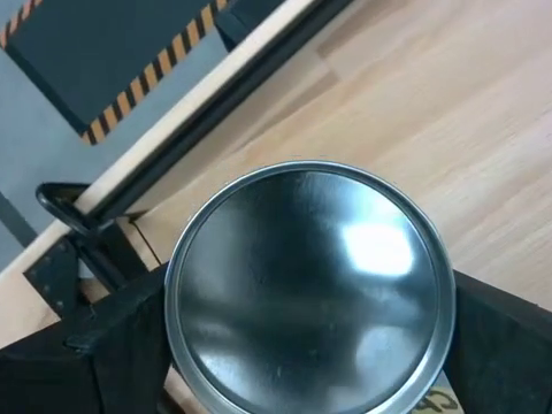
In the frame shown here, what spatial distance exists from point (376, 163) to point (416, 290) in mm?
132

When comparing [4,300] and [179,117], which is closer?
[179,117]

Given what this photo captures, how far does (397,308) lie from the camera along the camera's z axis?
0.08 metres

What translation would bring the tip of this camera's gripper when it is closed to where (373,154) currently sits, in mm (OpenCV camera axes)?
(45, -49, 96)

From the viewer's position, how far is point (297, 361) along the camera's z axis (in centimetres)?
8.3

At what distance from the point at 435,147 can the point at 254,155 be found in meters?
0.10

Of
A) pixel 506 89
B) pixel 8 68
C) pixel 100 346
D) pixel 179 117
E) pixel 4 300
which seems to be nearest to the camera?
pixel 100 346

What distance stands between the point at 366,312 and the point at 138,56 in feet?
4.13

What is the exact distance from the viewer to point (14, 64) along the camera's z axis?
1.21 meters

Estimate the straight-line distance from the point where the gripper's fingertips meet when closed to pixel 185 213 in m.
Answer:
0.12

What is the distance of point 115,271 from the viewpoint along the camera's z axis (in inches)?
14.02

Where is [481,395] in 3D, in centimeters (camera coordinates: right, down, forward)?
(4.3, 3.9, 7.8)

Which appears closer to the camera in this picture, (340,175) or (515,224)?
(340,175)

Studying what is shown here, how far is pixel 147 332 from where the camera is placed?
0.252ft

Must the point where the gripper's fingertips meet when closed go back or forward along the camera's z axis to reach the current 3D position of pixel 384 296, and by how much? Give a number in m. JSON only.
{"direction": "back", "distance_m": 0.027}

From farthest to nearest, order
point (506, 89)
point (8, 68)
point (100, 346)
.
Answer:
1. point (8, 68)
2. point (506, 89)
3. point (100, 346)

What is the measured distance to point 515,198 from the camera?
0.20 meters

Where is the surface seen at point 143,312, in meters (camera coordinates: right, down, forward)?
(-0.027, 0.021, 0.075)

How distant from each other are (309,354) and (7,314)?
1.396 ft

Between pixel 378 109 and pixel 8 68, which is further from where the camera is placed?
pixel 8 68

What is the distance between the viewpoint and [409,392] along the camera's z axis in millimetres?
79

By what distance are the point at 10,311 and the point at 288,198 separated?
1.390 ft

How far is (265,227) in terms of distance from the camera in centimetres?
8.5

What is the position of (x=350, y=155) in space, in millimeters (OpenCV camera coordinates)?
(41, -28, 206)

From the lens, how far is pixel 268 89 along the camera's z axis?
1.141 ft

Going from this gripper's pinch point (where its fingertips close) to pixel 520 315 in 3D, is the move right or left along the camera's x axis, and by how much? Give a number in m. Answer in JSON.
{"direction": "right", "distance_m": 0.039}

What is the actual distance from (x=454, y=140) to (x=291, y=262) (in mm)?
156
